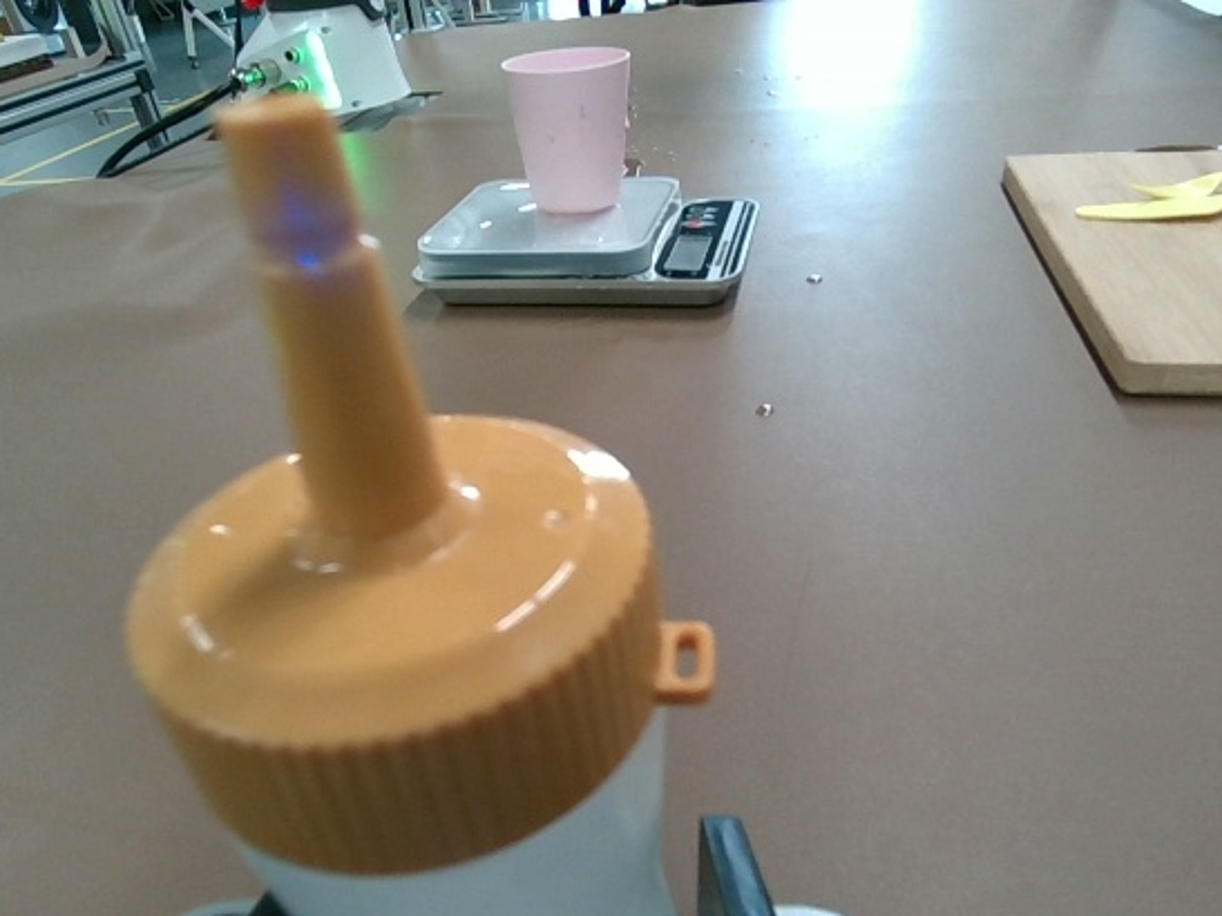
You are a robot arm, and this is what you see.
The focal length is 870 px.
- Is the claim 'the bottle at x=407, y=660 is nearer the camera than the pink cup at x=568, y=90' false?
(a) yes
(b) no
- (b)
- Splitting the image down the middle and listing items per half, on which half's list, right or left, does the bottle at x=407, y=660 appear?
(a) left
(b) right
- (a)
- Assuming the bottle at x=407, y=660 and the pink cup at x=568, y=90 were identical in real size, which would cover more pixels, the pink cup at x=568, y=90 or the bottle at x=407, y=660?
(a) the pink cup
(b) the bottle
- (b)
